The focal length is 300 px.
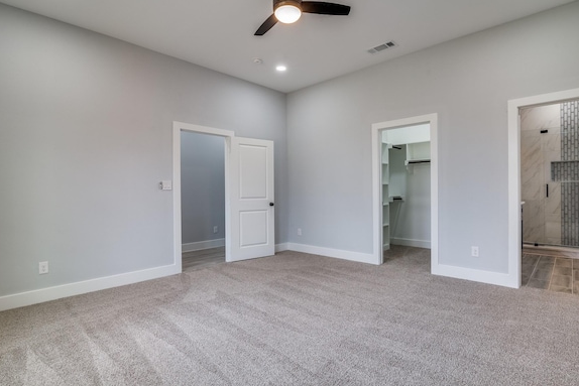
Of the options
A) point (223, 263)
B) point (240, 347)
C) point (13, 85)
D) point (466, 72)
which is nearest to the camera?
point (240, 347)

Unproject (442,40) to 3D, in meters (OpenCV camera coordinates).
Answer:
(1.94, -1.93, 3.74)

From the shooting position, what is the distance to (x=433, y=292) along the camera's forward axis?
10.5 ft

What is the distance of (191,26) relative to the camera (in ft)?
11.2

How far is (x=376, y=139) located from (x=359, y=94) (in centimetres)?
81

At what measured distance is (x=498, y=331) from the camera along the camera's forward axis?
7.51 feet

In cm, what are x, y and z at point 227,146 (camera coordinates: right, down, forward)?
(-100, -75, 484)

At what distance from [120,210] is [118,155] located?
2.18 feet

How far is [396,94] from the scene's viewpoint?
4.24 metres

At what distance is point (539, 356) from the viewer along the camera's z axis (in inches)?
75.7

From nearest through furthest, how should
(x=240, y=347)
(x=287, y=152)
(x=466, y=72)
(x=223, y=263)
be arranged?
1. (x=240, y=347)
2. (x=466, y=72)
3. (x=223, y=263)
4. (x=287, y=152)

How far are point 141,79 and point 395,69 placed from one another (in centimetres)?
346

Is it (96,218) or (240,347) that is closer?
(240,347)

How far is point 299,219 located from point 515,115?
3.56m

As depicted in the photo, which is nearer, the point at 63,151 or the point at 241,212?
the point at 63,151

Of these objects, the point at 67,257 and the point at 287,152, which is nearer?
the point at 67,257

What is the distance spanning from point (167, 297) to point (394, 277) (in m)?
2.73

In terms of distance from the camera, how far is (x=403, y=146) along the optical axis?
20.1 ft

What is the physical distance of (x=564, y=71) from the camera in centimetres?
300

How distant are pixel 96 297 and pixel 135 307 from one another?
2.14ft

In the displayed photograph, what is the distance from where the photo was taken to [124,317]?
8.87 ft

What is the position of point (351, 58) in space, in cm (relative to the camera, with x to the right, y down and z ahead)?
(89, -191, 424)

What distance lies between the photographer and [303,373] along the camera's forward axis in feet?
5.95
